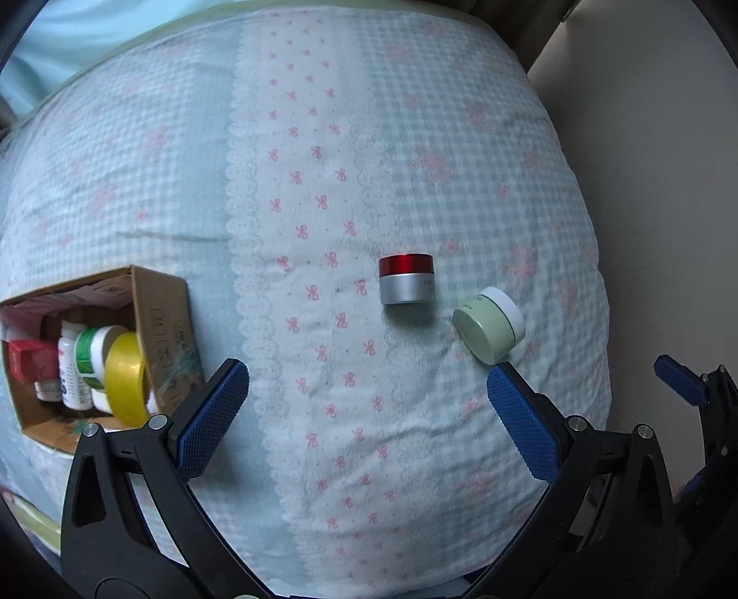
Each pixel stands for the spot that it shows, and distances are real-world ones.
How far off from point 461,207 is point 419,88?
18.2 cm

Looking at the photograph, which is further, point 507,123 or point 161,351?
point 507,123

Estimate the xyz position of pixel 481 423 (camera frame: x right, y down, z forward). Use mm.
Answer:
(129, 163, 280)

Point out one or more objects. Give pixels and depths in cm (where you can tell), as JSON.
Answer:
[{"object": "green-and-white jar", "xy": [92, 355]}, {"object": "red-lidded silver jar", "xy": [406, 285], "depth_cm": 24.3}, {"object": "checked bedspread", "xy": [323, 138], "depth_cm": 28.9}, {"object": "red carton", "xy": [28, 366]}, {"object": "cardboard box", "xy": [161, 323], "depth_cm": 18.8}, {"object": "pale green jar", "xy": [489, 330], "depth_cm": 23.5}]

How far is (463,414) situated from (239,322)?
25.8 centimetres

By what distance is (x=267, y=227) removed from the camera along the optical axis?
0.891 feet

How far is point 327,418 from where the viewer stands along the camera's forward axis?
10.35 inches

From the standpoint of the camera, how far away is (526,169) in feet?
1.078

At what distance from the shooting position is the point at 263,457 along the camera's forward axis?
246mm

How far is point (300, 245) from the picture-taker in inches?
10.86

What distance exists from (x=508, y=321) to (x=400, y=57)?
383 mm

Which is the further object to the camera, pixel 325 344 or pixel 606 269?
pixel 606 269

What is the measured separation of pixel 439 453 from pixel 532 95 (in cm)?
58.3

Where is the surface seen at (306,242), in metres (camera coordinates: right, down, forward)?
(-0.063, -0.040, 0.277)

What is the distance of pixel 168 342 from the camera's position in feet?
0.632

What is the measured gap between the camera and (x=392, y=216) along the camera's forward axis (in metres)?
0.293

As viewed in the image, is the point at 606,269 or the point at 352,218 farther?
the point at 606,269

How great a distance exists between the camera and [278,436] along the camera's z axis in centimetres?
25.3
